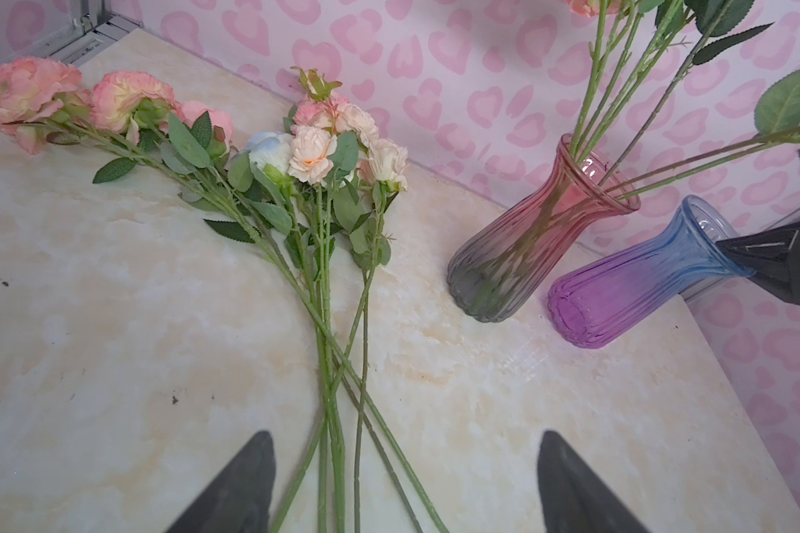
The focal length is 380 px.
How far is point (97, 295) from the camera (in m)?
0.30
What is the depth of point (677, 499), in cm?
45.9
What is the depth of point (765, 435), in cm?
67.7
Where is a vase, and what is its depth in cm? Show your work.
Location: (504, 260)
Endpoints: (455, 301), (607, 166)
Span in pixels = sqrt((607 - 455)**2 + (301 - 166)**2) = 203 px
True span ~ 22.3 cm
Distance = focal length * true span / span in pixels = 380 * 22.3 / 203 = 41.7 cm
